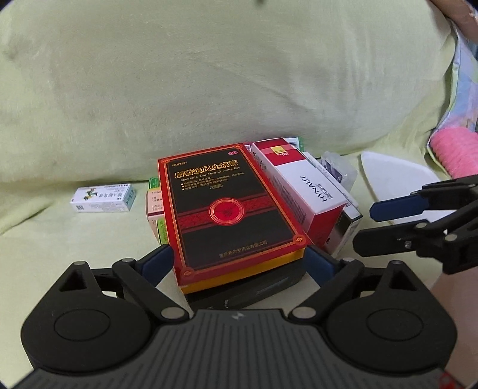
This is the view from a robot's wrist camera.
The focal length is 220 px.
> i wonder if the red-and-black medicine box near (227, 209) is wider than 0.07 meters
yes
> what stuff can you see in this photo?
there are several boxes on pale fabric, some pink cloth at the edge and a black gripper.
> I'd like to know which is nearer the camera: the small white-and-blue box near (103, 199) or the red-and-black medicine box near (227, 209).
That's the red-and-black medicine box.
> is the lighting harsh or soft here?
soft and fairly even
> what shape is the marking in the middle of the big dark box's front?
a red circle
